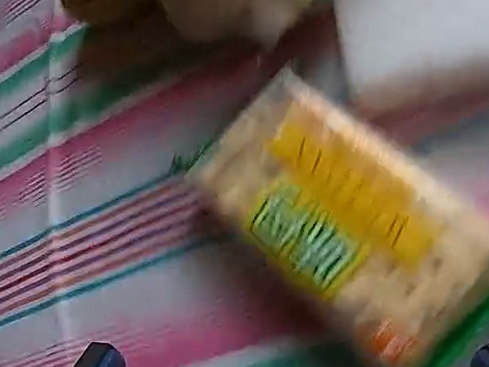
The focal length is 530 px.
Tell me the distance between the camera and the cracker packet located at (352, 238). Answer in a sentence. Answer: From the look of it, the cracker packet located at (352, 238) is 5.5 inches from the camera.
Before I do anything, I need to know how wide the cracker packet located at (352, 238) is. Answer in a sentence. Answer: The physical width of the cracker packet located at (352, 238) comes out to 1.9 inches.
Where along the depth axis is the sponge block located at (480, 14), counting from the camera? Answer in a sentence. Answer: The camera is separated from the sponge block located at (480, 14) by 5.8 inches.
